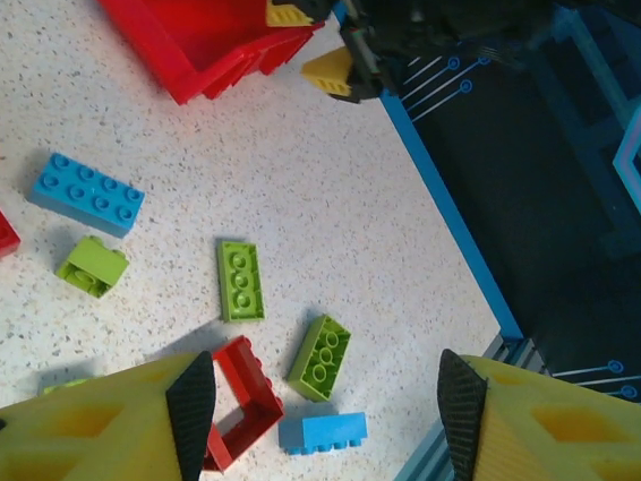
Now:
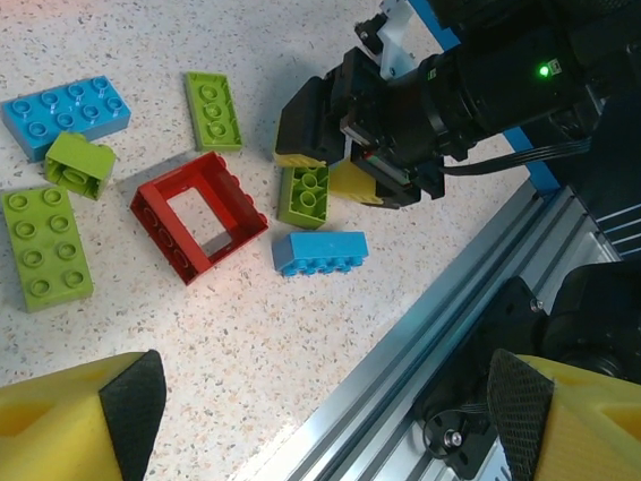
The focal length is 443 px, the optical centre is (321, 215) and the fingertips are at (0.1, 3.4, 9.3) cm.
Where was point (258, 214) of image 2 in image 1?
[276, 399]
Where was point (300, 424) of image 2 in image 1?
out of view
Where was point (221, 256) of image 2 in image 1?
[236, 440]
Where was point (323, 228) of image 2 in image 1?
[327, 401]
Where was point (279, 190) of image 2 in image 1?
[290, 359]
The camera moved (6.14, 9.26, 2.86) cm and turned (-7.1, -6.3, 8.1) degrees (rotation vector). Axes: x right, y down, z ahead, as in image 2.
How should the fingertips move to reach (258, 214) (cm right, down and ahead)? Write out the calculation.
In image 1: (276, 399)
Lens distortion: small
Without the rotation = (276, 399) rotated by (7.1, 6.3, -8.1) degrees = (347, 338)
Parallax in y = 338 - 214 = 124 px
Pixels from centre = 338 - 215 = 123 px
Depth = (focal length · move down - pixels from centre · move ahead) / parallax = (443 · 9.26 - 123 · 2.86) / 124 = (4102.18 - 351.78) / 124 = 3750.4 / 124 = 30.2 cm
Right of the camera = (x - centre x) · depth / focal length = (258 - 321) · 30.2 / 443 = -4.3 cm
Down from the camera = (y - centre y) · depth / focal length = (214 - 215) · 30.2 / 443 = -0.1 cm
Offset = (right, down, depth) - fingertips = (-4.3, -0.1, 30.2) - (0.1, 3.4, 9.3) = (-4.4, -3.5, 20.9) cm
Is that point where the fingertips would close? no
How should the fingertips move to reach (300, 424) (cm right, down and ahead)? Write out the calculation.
In image 1: out of view, so can't triangulate
Depth ≈ 28.7 cm
Right of the camera ≈ -1.4 cm
Down from the camera ≈ 13.7 cm
Offset = (right, down, depth) - fingertips = (-1.4, 13.7, 28.7) - (0.1, 3.4, 9.3) = (-1.5, 10.3, 19.4) cm
Is that point where the fingertips would close? no
